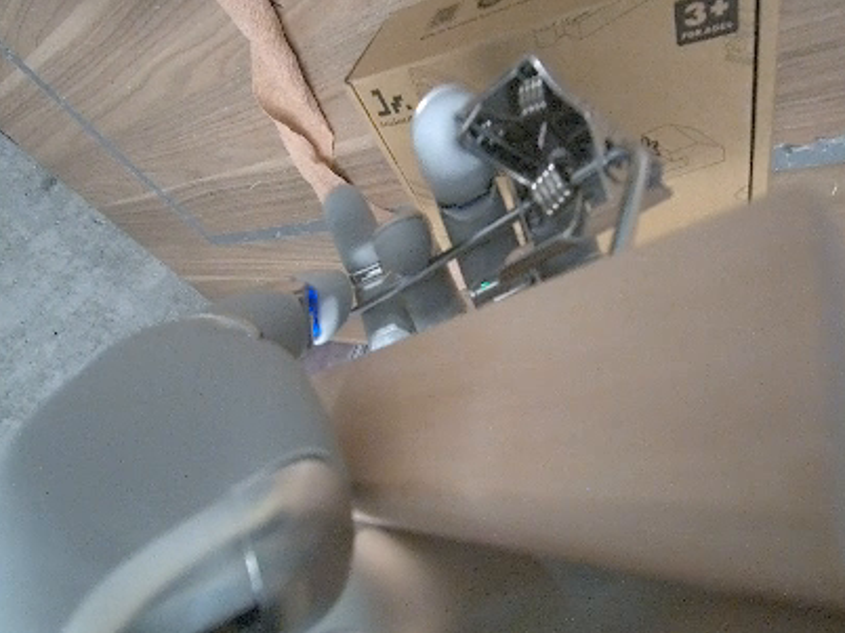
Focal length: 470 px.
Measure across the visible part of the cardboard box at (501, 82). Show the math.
Physical size ≈ 20.5 cm
Endpoints: (349, 82), (770, 82)
Size in the image = 770 - 349 = 421 px
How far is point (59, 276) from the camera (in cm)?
73.3
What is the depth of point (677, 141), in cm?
22.4
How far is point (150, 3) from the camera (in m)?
0.37
